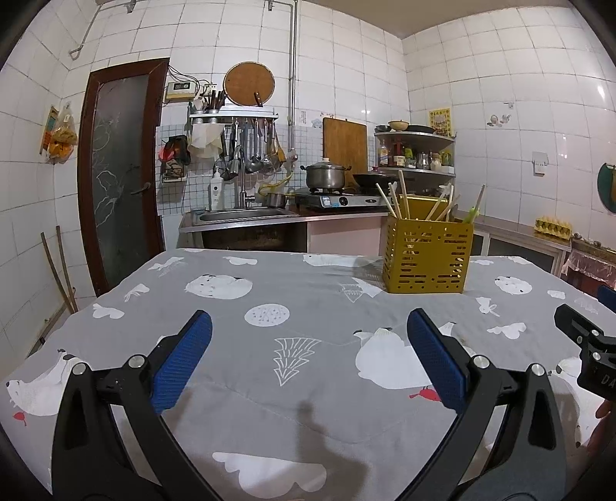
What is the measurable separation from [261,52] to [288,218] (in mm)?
1359

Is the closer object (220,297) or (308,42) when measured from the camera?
(220,297)

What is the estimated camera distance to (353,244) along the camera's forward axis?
1.413m

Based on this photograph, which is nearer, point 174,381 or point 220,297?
point 174,381

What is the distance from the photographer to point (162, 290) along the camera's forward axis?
0.354 metres

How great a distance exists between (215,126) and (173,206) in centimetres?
58.0

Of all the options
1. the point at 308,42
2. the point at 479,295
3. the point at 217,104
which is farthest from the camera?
the point at 308,42

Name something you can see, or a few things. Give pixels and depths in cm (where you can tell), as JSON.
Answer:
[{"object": "corner shelf", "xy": [416, 154], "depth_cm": 187.9}, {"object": "yellow slotted utensil holder", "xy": [428, 259], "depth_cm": 36.7}, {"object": "sink", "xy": [239, 216]}, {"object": "steel pot", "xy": [327, 177], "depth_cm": 138.7}, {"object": "green-handled utensil", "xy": [472, 213], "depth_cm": 33.7}, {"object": "grey cloth", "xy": [293, 385], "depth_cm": 19.5}]

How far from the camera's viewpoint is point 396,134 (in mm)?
1796

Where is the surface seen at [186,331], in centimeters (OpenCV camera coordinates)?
(-5.0, 3.6, 8.5)

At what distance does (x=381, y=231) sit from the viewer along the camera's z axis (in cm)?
150.2

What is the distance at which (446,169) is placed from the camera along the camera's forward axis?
173.8cm

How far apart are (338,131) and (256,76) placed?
78.5 cm

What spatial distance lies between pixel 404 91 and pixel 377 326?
8.487ft

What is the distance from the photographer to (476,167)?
1.563 metres

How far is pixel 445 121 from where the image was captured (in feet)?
5.660

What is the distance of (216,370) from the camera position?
20.6cm

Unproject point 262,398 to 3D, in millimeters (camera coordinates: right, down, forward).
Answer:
(-40, 136, 177)
